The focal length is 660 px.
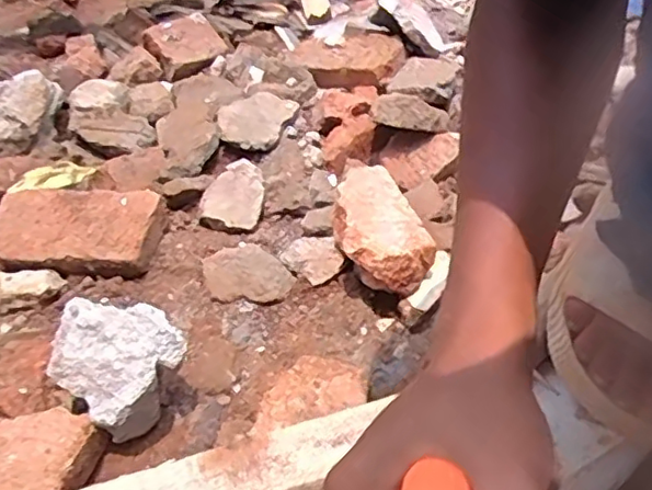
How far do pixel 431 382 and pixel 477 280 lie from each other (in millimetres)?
54

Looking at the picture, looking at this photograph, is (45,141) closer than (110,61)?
Yes

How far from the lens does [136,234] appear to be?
2.070ft

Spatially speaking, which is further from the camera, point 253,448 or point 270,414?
point 270,414

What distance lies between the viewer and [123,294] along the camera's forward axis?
630mm

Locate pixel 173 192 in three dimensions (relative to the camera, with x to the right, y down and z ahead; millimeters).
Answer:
(-162, -56, 696)

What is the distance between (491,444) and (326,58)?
0.71 meters

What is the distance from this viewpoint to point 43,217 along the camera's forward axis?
2.140 ft

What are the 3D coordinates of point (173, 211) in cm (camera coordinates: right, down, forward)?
(-16.0, -3.6, 69.2)

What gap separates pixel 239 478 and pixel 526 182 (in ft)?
0.81

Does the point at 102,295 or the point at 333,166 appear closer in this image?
the point at 102,295

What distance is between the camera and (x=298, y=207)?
0.69 meters

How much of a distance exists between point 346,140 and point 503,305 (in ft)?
1.62

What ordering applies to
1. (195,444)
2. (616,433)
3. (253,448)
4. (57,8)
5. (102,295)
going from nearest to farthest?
(253,448)
(616,433)
(195,444)
(102,295)
(57,8)

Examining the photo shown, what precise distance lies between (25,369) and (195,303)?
154mm

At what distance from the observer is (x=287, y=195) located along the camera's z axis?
704mm

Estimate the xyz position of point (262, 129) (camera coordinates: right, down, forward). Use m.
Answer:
(-0.074, -0.134, 0.759)

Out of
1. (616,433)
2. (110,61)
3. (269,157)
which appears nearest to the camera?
(616,433)

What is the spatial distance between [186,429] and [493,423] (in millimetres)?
354

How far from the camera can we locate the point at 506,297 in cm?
28.9

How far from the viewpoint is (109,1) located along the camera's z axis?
3.440 ft

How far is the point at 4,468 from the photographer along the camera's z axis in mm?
481

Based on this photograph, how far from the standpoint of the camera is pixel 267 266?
0.64 metres
